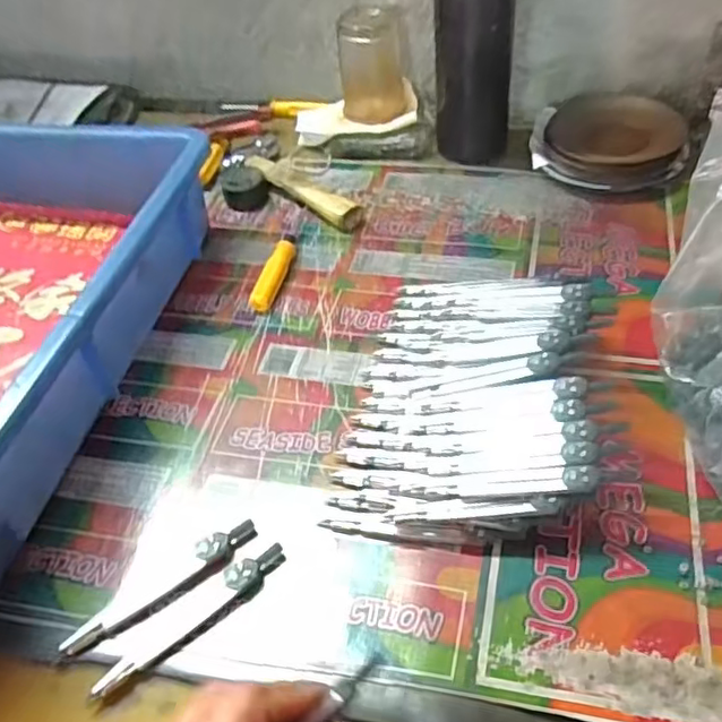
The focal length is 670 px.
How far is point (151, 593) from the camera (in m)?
0.34
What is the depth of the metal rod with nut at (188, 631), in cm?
33.5
